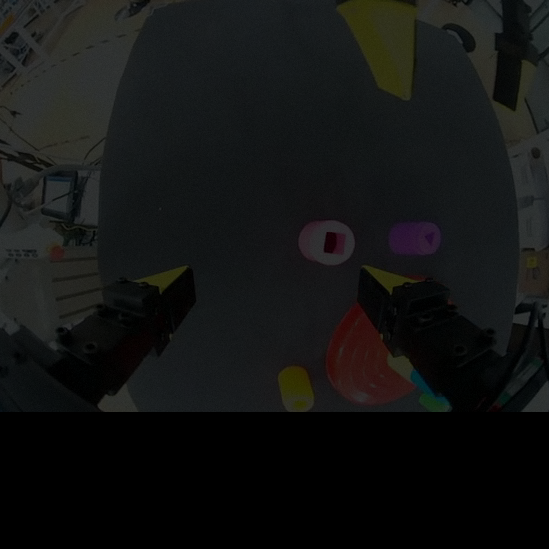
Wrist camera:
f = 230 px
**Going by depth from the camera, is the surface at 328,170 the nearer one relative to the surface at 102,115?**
yes

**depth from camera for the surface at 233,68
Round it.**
about 25 cm

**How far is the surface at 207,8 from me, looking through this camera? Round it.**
about 26 cm

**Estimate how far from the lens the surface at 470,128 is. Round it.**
about 26 cm

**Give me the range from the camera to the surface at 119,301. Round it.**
about 7 cm

